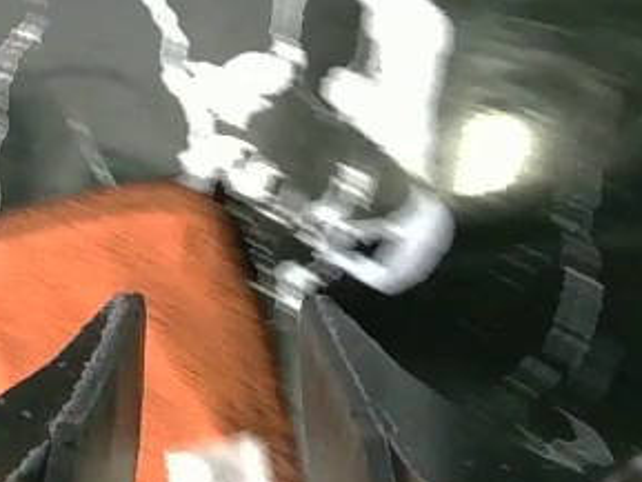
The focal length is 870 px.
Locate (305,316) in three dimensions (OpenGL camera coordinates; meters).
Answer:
(-0.003, -0.012, -0.145)

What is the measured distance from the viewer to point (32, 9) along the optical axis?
17.6 centimetres

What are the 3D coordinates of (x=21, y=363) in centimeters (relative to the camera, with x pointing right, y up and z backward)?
(-7.0, -2.8, -19.8)

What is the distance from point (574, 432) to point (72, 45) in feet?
0.386

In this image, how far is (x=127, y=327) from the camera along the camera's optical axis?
0.418 feet

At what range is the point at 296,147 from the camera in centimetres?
14.9

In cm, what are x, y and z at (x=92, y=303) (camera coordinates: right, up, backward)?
(-4.9, -1.3, -18.1)

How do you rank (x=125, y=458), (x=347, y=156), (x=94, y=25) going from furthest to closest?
(x=94, y=25)
(x=347, y=156)
(x=125, y=458)

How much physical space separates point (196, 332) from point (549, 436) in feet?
0.216

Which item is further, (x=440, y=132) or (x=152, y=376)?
(x=152, y=376)

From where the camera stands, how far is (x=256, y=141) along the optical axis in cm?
15.4

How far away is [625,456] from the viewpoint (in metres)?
0.131

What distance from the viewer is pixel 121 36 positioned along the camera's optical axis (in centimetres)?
16.5

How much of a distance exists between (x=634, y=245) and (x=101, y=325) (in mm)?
76

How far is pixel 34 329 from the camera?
0.194 m

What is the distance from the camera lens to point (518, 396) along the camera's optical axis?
0.138 metres

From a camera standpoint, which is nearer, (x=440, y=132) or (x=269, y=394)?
(x=440, y=132)

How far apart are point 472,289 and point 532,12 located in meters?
0.042

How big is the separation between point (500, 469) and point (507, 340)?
6.0cm

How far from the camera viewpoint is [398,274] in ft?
0.473

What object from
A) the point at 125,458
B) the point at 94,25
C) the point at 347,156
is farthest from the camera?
the point at 94,25

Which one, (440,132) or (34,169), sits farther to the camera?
(34,169)

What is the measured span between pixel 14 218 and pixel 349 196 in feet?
0.288
